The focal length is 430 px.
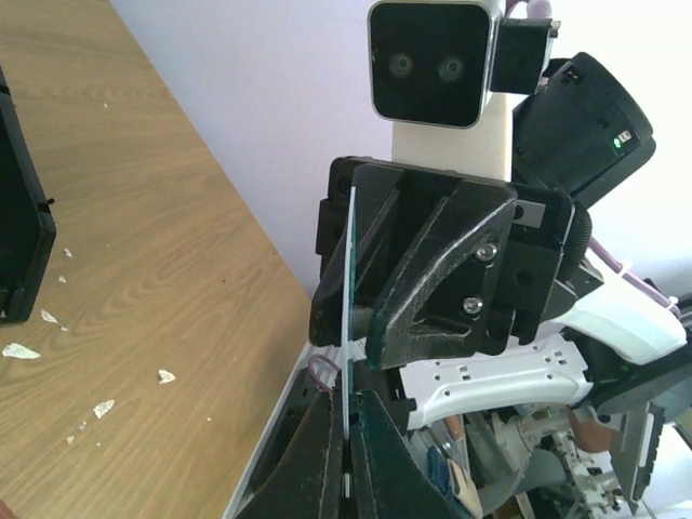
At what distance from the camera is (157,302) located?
41.6 cm

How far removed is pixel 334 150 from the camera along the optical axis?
65.9cm

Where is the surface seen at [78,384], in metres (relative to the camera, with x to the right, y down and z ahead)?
(-0.197, 0.089, 0.311)

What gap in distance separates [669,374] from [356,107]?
50.3cm

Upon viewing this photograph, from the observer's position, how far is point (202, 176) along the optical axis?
59.4cm

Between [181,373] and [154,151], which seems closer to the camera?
[181,373]

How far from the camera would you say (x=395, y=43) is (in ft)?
0.484

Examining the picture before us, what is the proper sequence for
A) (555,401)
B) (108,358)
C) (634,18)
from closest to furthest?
1. (108,358)
2. (555,401)
3. (634,18)

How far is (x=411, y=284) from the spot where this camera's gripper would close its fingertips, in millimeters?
36

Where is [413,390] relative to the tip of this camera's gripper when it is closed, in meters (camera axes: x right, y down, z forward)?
(0.069, 0.095, 0.335)

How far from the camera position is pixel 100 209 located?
406 mm

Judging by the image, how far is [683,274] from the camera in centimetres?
64.8

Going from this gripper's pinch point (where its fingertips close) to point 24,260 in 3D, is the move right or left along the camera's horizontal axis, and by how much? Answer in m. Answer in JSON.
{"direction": "left", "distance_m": 0.198}

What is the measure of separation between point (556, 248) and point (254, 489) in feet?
1.232

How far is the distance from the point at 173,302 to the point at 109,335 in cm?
8.8

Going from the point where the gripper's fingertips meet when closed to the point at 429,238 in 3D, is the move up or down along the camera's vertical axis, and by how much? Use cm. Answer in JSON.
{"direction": "up", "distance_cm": 4.2}

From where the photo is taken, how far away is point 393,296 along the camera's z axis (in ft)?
0.348

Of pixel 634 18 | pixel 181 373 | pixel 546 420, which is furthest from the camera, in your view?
pixel 546 420

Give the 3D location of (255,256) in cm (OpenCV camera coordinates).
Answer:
(-13.0, -1.1, 62.2)

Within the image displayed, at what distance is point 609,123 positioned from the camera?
20.0cm

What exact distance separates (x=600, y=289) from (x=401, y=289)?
0.919ft

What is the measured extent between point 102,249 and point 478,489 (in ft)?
3.241

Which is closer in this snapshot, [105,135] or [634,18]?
[105,135]

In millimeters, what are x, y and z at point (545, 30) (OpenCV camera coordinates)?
(64, -74, 133)

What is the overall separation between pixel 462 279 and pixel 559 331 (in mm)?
383

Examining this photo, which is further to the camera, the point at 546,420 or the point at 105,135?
the point at 546,420

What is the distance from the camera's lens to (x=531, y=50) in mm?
137
